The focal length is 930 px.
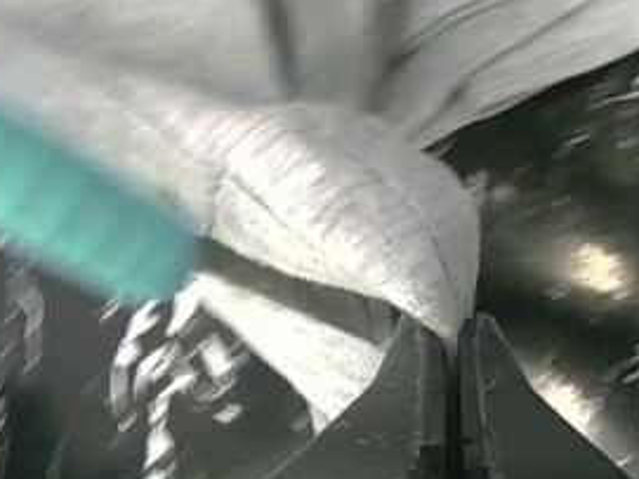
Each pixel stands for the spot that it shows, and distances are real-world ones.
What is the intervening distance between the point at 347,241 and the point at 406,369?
0.091ft

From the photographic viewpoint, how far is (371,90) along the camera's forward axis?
0.227 meters

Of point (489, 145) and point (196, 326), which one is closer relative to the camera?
point (489, 145)

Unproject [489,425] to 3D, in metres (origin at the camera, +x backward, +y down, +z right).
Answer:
(-0.095, 0.019, 0.018)

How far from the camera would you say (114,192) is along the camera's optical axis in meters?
0.139

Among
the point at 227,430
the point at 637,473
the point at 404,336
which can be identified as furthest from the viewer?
the point at 227,430

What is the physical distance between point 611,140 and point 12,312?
225 mm

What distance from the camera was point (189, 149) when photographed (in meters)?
0.152

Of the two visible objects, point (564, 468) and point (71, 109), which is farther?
point (71, 109)

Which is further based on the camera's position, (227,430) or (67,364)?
(67,364)

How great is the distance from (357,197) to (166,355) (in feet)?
0.560

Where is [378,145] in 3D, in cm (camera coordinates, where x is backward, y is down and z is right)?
(-15.5, -1.6, 1.0)

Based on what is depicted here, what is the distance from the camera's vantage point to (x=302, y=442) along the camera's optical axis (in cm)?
26.5

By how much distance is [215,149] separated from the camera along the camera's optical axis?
15.0 centimetres

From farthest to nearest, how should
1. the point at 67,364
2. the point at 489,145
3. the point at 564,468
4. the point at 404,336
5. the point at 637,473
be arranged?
1. the point at 67,364
2. the point at 489,145
3. the point at 637,473
4. the point at 404,336
5. the point at 564,468

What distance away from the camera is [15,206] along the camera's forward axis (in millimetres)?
133

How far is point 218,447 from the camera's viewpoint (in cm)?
28.4

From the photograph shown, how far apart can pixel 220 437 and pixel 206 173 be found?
0.493 ft

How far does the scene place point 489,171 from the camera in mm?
232

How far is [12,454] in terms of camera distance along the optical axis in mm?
341

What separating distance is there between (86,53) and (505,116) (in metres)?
0.100

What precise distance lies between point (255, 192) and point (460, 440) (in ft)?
0.205

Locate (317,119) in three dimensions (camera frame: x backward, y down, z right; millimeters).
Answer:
(-154, -20, 0)
